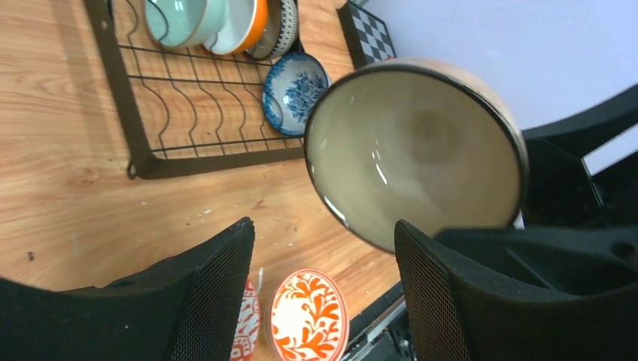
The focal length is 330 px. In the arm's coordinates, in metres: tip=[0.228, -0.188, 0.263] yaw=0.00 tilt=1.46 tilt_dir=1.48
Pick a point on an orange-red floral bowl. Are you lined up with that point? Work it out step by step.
Orange-red floral bowl: at (308, 319)
Going straight down, the gripper lands at: (152, 303)
Error right in the picture ≈ 0.184 m
Error up in the picture ≈ 0.006 m (measured parallel to the ground, though from here the point appears below the landing spot)
Picture right, in the arm's axes = (cos(yaw), sin(yaw)) = (cos(0.00), sin(0.00)) = (1.000, 0.000)
Picture up, in the arm's axes = (-sin(yaw), cos(yaw)) = (0.000, 1.000)
Move = error right * picture right + error up * picture up = 0.184 * (1.000, 0.000) + 0.006 * (0.000, 1.000) = (0.184, 0.006) m
Goal = tip + move = (0.228, -0.188) + (0.184, 0.006) = (0.412, -0.182) m
Distance to move = sqrt(0.184^2 + 0.006^2) = 0.184 m
Lined up (within 0.02 m)? 0.184 >= 0.02, so no
